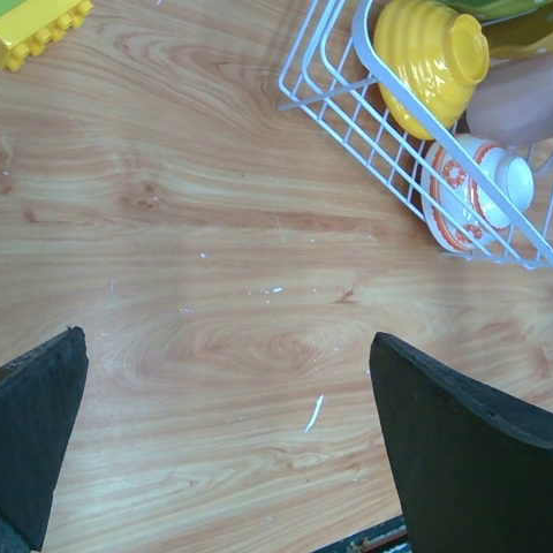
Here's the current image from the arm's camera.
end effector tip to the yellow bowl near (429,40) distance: 14.2 in.
